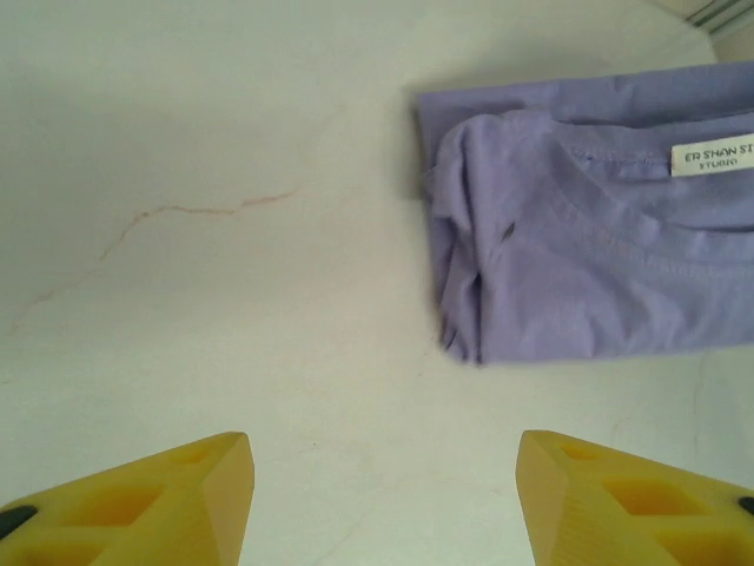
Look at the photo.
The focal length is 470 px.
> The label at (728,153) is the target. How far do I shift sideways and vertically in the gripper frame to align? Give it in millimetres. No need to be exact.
right: 174 millimeters / up: 30 millimeters
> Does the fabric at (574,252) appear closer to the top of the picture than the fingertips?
yes
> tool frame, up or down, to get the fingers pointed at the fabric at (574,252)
down
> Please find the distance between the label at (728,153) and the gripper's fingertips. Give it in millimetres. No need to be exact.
245 millimeters
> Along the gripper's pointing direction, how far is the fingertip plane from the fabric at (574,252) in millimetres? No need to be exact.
165 millimeters
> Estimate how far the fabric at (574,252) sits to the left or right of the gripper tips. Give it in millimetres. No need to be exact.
right: 104 millimeters
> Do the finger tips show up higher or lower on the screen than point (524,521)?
higher
